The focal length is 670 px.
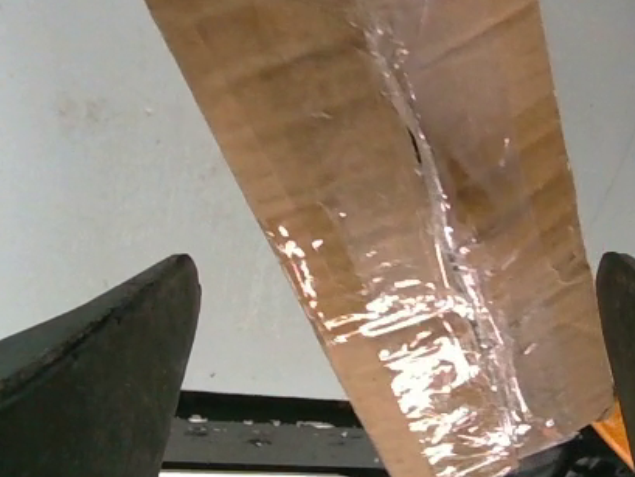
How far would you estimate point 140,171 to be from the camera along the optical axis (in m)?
0.331

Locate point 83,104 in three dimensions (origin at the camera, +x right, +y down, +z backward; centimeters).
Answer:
(-10.3, -6.0, -30.9)

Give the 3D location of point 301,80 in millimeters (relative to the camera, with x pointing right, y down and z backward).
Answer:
(-3, -32, -134)

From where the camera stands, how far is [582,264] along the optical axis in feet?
0.591

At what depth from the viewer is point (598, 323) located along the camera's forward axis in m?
0.192

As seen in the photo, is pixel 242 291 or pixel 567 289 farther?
pixel 242 291

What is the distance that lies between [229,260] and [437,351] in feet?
0.661

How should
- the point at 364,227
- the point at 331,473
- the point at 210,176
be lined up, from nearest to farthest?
the point at 364,227, the point at 210,176, the point at 331,473

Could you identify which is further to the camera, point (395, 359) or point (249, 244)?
point (249, 244)

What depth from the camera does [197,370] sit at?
1.334ft

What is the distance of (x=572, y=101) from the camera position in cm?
33.4

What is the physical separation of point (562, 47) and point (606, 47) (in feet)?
0.080

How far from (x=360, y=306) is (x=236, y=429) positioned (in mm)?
291

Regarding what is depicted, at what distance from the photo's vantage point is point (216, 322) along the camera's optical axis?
388mm

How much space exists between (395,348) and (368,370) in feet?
0.033

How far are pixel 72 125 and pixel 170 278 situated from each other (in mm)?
203

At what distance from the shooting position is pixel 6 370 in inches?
3.65

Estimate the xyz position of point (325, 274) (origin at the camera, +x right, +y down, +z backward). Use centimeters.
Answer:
(0.2, 0.8, -16.3)

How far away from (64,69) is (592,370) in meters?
0.246

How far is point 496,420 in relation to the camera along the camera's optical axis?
200mm

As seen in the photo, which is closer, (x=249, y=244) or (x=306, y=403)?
(x=249, y=244)

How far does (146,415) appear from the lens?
0.421 feet

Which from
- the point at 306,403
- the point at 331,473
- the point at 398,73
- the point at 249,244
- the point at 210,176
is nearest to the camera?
the point at 398,73
